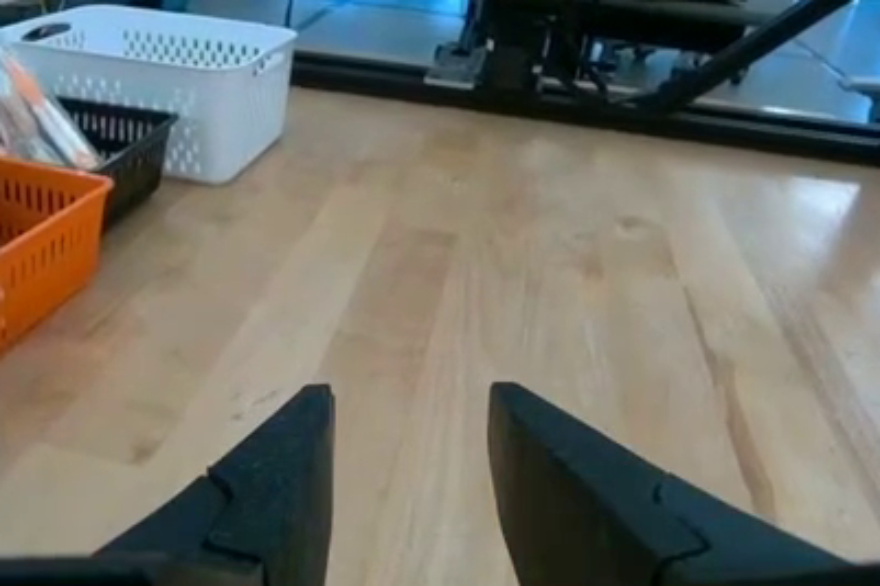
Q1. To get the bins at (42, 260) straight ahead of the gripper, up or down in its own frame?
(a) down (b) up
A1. a

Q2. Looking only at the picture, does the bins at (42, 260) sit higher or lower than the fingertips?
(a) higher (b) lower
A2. a

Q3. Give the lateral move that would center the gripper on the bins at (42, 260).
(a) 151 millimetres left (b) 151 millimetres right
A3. a

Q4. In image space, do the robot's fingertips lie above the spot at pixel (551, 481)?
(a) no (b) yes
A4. b

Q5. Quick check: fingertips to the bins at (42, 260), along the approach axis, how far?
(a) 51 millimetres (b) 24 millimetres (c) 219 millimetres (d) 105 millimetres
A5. c

